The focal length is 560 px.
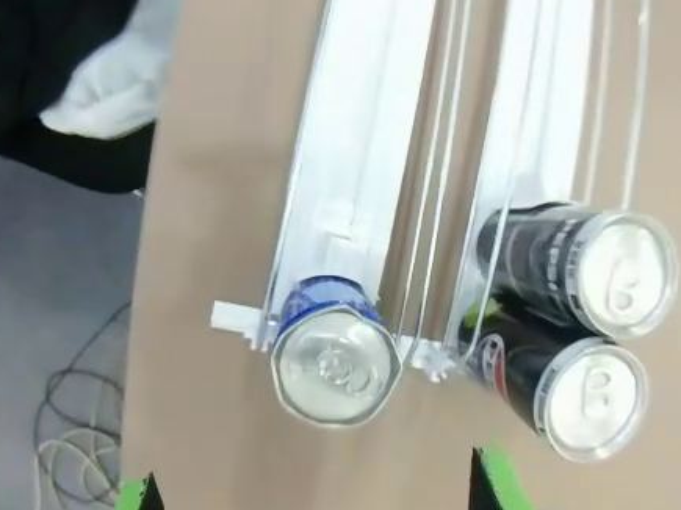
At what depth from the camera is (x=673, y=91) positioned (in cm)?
37.5

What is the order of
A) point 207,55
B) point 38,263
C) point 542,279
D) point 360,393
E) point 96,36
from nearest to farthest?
point 360,393
point 542,279
point 207,55
point 96,36
point 38,263

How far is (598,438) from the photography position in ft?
0.751

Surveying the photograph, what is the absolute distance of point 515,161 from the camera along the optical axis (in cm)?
36.3

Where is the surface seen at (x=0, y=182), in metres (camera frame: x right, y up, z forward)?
(-0.822, 0.198, 1.208)

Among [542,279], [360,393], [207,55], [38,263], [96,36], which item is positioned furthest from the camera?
[38,263]

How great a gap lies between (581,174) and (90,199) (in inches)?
45.03

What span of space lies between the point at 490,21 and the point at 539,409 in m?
0.260

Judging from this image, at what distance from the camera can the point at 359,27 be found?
349mm

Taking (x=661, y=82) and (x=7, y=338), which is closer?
(x=661, y=82)

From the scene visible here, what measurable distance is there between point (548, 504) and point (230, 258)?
0.991ft

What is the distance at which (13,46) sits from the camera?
2.322 ft

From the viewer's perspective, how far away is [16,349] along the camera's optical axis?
1.232m

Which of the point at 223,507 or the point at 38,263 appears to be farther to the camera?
the point at 38,263

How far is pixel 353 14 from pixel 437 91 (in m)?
0.074

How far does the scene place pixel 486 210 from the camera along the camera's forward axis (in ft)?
1.194

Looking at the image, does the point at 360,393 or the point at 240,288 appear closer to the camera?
the point at 360,393

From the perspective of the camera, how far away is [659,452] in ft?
1.299

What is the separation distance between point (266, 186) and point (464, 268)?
0.451 ft

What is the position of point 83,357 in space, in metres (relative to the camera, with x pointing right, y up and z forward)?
(-0.617, -0.238, 1.249)

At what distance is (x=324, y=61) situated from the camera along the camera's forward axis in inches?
13.76

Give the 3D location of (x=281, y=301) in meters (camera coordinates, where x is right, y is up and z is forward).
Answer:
(-0.037, -0.029, 0.355)

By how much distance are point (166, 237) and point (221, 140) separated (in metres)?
0.071
